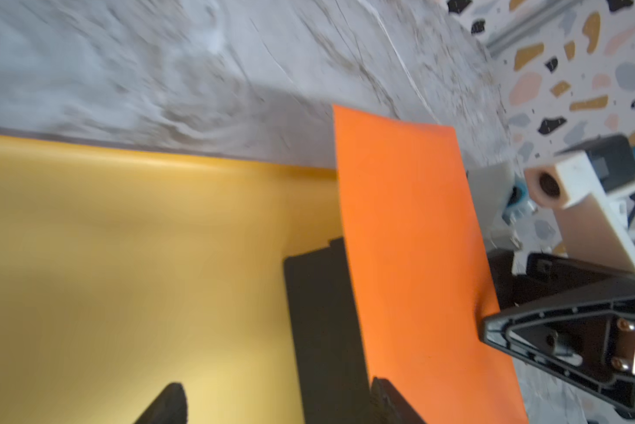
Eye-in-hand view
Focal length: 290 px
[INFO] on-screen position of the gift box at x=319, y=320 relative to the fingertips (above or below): above
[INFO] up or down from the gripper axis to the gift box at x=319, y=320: down
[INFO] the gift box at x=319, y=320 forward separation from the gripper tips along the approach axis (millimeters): 65
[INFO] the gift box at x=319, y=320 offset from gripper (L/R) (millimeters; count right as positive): 22
